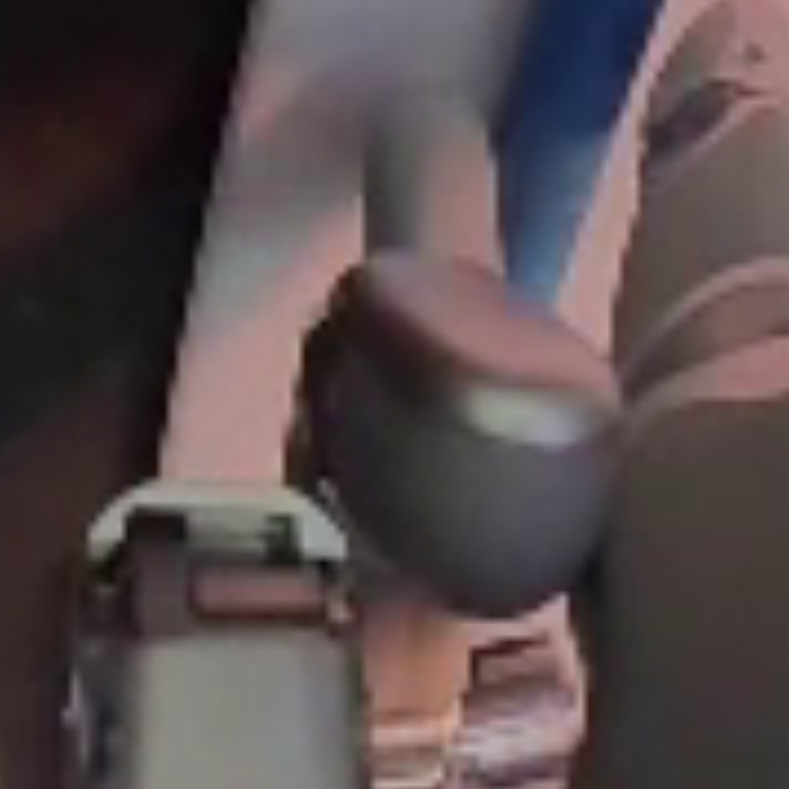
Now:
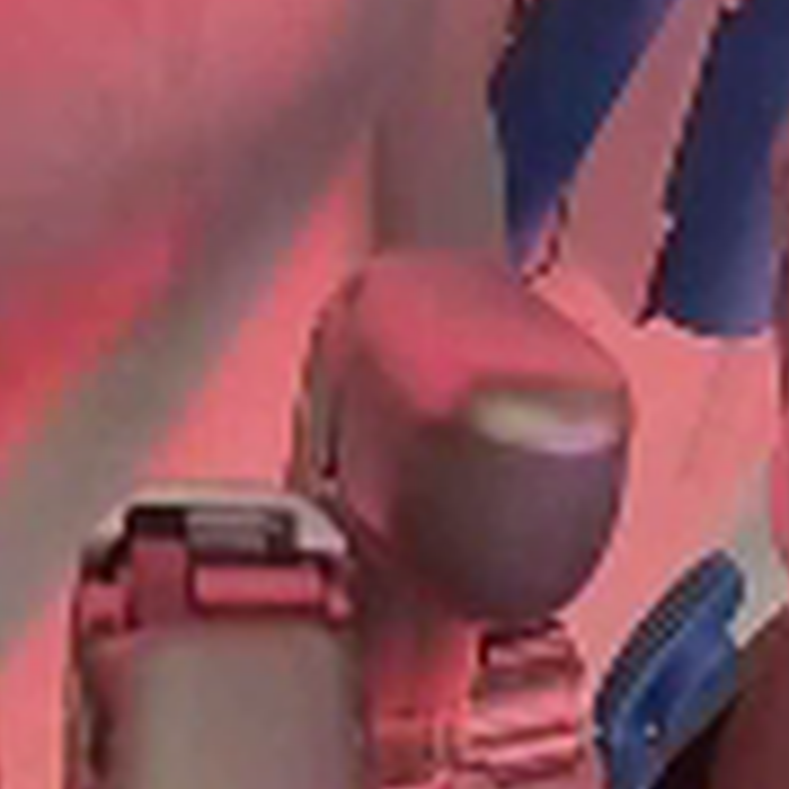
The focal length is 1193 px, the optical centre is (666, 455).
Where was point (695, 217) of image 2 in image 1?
out of view
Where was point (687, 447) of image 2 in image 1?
out of view
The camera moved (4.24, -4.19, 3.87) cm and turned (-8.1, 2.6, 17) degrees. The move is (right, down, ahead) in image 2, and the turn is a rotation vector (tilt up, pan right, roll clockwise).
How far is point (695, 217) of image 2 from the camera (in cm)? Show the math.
Same point in image 1: out of view, so can't triangulate
Depth ≈ 16.5 cm
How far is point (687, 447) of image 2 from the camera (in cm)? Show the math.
Same point in image 1: out of view, so can't triangulate
Depth ≈ 28.4 cm
